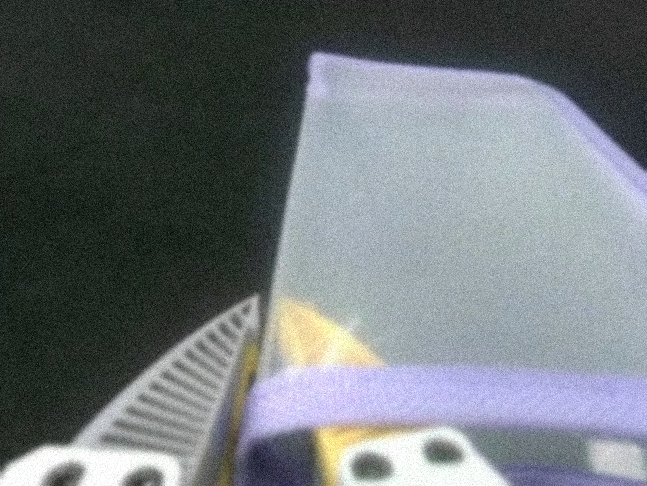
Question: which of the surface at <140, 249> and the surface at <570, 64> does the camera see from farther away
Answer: surface at <570, 64>

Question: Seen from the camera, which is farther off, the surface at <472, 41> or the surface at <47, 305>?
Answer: surface at <472, 41>

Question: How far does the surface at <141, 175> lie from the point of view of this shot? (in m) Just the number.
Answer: 0.223

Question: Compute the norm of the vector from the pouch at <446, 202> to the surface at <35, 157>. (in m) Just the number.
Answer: 0.199

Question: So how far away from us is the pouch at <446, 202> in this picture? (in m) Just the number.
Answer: 0.218

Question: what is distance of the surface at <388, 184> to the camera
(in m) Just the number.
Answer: 0.222

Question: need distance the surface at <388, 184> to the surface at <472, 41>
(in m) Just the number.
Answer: 0.126

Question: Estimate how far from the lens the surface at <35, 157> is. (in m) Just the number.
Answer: 0.224

